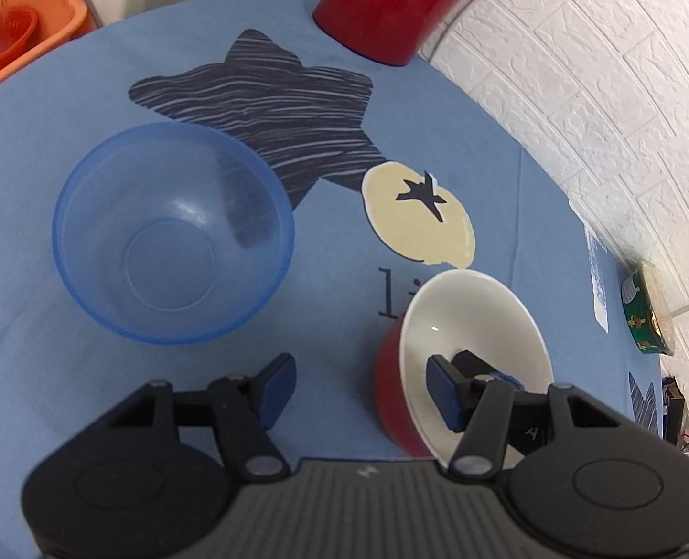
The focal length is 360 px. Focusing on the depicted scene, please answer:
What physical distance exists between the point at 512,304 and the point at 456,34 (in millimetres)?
392

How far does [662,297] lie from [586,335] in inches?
12.53

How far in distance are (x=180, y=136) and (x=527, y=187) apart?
0.387 m

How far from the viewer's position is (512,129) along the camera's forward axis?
433mm

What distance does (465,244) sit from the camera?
27.1cm

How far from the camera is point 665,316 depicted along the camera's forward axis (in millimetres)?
402

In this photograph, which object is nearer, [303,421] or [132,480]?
[132,480]

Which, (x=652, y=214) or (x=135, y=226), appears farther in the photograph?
(x=652, y=214)

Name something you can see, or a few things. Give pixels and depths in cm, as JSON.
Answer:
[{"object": "empty red bowl", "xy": [473, 334], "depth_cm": 19.2}, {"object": "empty blue plastic bowl", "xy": [172, 230], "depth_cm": 16.6}]

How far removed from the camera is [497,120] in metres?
0.435

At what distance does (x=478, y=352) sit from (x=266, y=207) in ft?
0.457

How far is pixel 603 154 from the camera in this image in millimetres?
385

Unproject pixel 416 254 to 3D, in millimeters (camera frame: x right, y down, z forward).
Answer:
(49, -17, 240)

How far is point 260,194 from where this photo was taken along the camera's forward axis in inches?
6.11

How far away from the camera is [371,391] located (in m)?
0.182

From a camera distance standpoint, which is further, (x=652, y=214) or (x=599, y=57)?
(x=652, y=214)

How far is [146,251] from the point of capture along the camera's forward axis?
0.510ft

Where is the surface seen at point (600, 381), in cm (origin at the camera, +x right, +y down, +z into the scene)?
(27.5, 11.3, 30.2)
